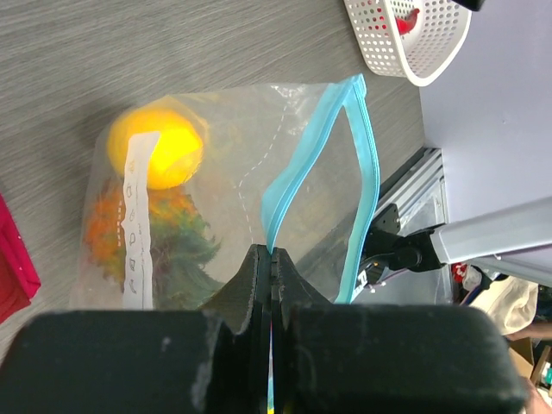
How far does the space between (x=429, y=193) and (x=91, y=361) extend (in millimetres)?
835

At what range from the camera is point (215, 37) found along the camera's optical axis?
1.247 feet

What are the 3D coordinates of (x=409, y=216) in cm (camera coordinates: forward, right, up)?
(73.4, 28.8, -1.5)

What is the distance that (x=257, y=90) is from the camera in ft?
1.413

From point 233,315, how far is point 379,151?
60.1cm

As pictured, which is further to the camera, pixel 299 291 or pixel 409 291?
pixel 409 291

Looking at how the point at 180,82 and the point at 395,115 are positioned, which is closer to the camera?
the point at 180,82

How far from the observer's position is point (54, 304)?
326 mm

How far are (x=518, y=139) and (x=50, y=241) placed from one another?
780mm

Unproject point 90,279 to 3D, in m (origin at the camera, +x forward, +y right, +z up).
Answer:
(0.323, -0.179, -0.068)

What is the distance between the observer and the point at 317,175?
54.4 cm

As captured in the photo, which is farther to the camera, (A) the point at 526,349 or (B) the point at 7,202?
(A) the point at 526,349

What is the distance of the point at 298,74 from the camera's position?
46.9cm

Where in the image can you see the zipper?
(289,172)

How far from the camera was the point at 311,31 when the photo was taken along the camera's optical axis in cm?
46.9

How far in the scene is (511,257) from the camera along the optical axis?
0.806 metres

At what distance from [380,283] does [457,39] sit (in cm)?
47.5

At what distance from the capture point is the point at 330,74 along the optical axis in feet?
1.668
